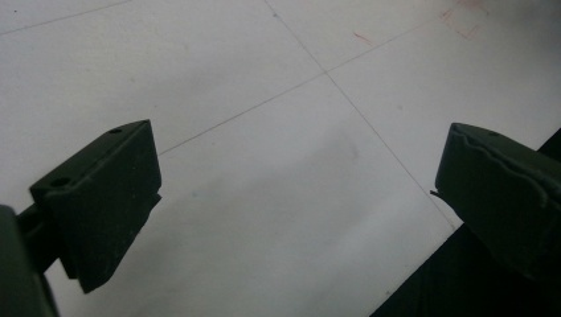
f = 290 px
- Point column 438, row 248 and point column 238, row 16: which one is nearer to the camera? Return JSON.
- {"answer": "point column 438, row 248"}
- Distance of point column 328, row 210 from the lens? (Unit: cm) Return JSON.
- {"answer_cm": 13.5}
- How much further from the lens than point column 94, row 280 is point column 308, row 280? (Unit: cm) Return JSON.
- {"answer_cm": 6.0}
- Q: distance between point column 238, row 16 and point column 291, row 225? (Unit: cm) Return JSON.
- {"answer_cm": 12.7}
